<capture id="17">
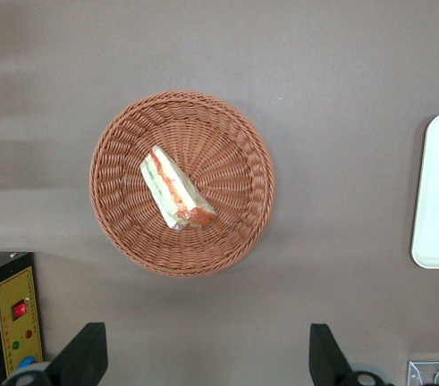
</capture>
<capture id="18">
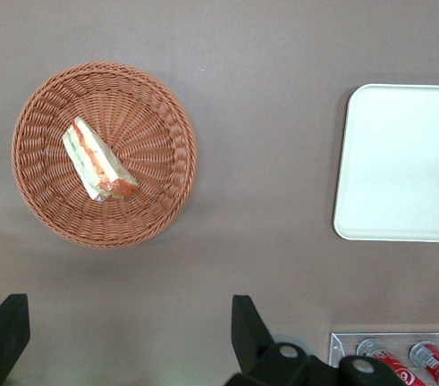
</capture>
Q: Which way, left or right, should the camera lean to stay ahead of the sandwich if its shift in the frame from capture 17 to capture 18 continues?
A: left
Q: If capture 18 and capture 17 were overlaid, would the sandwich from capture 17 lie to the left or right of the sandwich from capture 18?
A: right
